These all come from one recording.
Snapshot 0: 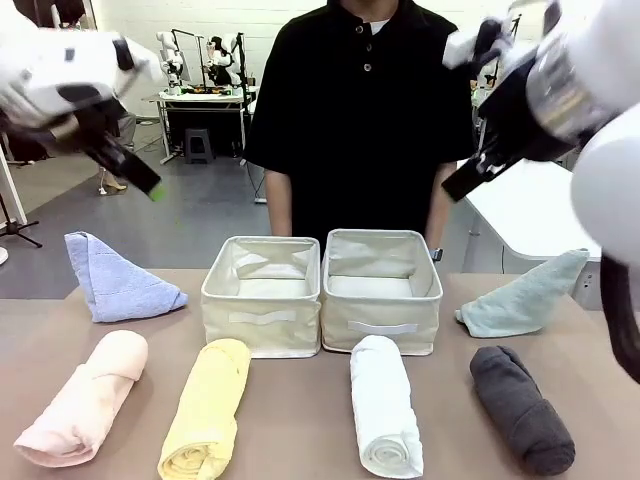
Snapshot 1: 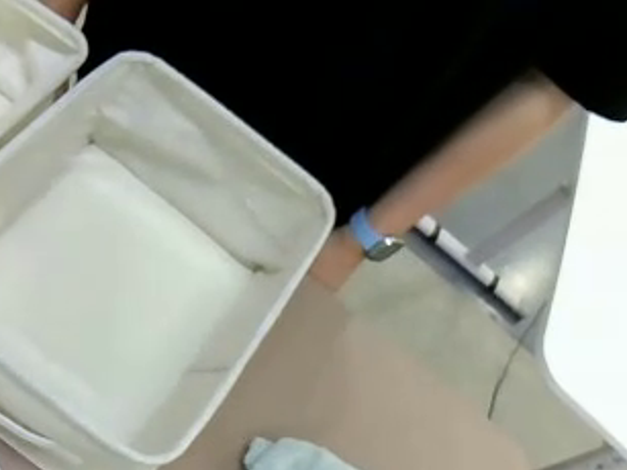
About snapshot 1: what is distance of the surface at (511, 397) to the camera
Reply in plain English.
Close to 82.2 inches.

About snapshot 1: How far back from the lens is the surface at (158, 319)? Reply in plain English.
It's about 24.3 inches away.

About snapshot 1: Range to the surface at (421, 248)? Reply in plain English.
86.1 inches from the camera.

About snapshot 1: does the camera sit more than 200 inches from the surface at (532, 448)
nope

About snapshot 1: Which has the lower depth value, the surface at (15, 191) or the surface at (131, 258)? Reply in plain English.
The surface at (15, 191) is the nearer one.

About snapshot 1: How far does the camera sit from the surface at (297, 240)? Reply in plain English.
Approximately 24.5 inches.

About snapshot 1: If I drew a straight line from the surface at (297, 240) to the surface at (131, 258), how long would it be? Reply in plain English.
5.7 inches

